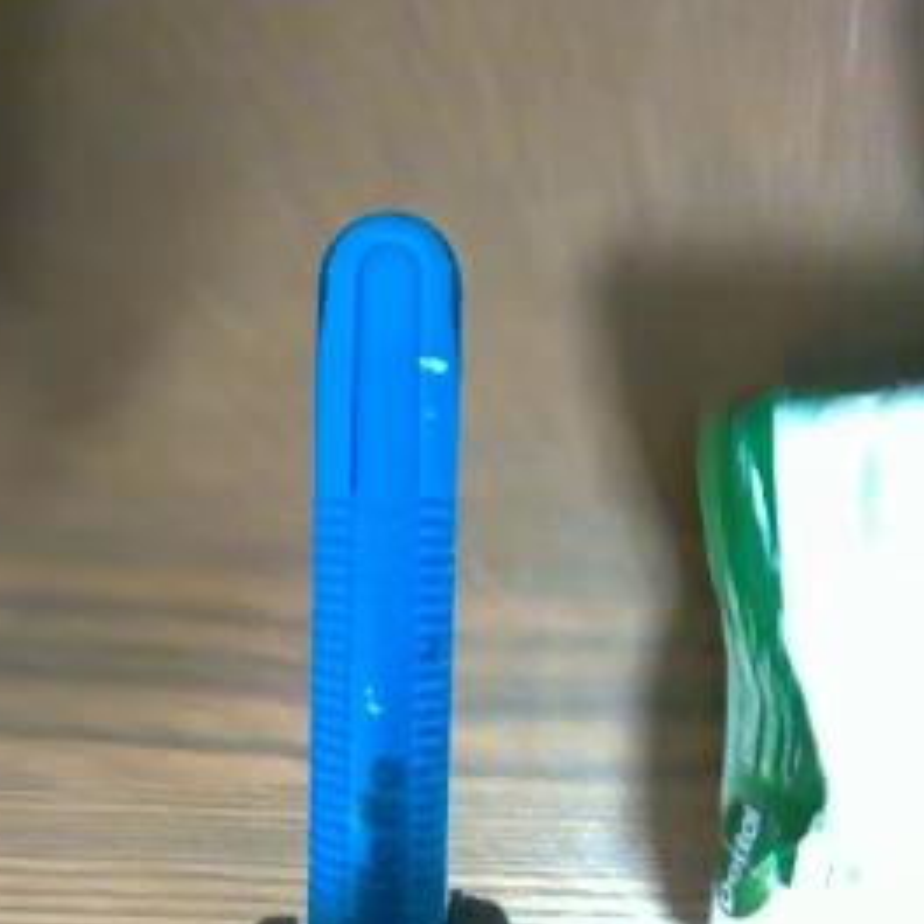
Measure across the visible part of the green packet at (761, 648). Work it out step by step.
Real size ≈ 6.4 cm
Opposite edges: (752, 408), (772, 894)
Size in pixels = √((772 − 752)² + (894 − 408)²) = 486 px
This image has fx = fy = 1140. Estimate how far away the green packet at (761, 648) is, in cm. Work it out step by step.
Distance = focal length × real size ÷ size in pixels = 1140 × 6.4 ÷ 486 = 15.0 cm
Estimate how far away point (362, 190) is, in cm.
16.4
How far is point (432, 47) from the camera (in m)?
0.161
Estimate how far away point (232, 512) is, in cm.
17.0
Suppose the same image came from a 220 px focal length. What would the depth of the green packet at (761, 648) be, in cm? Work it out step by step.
Distance = focal length × real size ÷ size in pixels = 220 × 6.4 ÷ 486 = 2.9 cm
